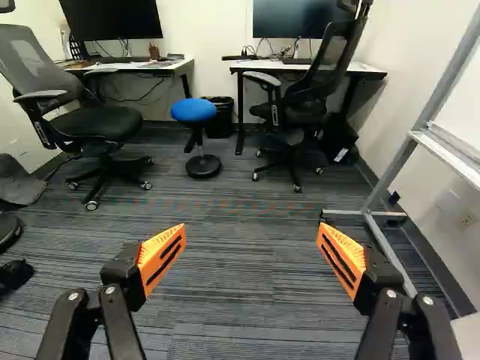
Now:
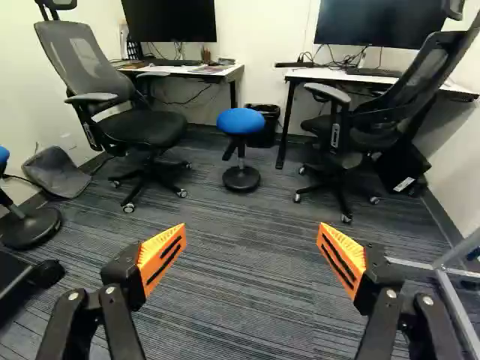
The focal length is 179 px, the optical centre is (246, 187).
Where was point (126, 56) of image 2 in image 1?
[70, 56]
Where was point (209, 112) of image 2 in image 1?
[165, 108]
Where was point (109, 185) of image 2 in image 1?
[67, 188]
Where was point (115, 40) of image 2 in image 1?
[57, 40]
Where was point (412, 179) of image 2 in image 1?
[346, 149]
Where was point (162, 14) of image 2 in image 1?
[104, 13]
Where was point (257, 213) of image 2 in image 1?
[221, 193]
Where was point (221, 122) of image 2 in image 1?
[175, 112]
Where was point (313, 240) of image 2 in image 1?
[271, 208]
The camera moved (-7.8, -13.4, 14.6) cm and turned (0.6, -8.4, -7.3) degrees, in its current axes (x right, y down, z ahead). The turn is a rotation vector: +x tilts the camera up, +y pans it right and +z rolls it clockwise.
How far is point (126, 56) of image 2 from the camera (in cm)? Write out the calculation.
Same point in image 1: (70, 56)
Lens distortion: too large to triangulate
Estimated depth ≈ 175.6 cm
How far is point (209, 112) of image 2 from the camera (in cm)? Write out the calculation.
Same point in image 1: (165, 108)
Lens distortion: small
With the camera's turn undone = (165, 108) rotated by (-0.6, 8.4, 7.3) degrees = (205, 106)
Disparity in y = 106 − 112 = -6 px, too small to triangulate
Estimated depth ≈ 216.5 cm
